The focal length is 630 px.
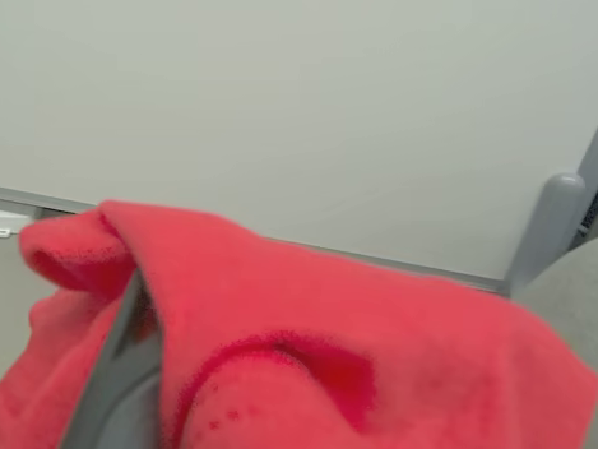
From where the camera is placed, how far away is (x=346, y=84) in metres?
0.692

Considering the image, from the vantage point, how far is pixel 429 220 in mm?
779

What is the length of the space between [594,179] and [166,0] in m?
0.501

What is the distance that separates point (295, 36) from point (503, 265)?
38.0 cm

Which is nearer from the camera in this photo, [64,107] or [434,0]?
[434,0]

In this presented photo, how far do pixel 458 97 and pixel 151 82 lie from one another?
0.339 meters

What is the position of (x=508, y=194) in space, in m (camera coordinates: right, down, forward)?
(0.231, -0.034, 0.748)

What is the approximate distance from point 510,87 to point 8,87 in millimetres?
581

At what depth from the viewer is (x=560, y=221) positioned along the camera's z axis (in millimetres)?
754

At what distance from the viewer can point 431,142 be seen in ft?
2.360

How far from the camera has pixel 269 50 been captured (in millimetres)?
678

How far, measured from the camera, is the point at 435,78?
678 millimetres

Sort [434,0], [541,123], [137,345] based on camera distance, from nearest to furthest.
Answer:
[137,345] → [434,0] → [541,123]

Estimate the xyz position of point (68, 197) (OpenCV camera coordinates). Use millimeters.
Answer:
(-319, -39, 823)

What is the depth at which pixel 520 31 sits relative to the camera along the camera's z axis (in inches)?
25.26

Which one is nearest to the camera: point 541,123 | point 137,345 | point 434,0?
point 137,345

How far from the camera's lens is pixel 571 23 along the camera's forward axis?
63.4 cm

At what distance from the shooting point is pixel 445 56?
664 mm

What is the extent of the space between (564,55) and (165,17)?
15.98 inches

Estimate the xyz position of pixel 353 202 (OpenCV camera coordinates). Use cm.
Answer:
(6.3, -2.7, 77.6)

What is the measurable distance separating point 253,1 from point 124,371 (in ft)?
2.060

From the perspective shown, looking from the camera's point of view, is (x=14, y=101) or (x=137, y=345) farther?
(x=14, y=101)

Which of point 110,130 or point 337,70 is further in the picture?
point 110,130
